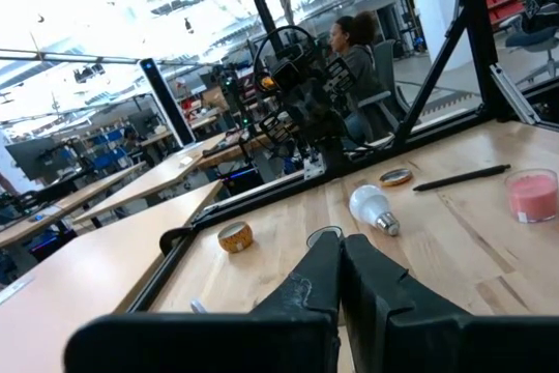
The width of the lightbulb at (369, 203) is 4.6 cm.
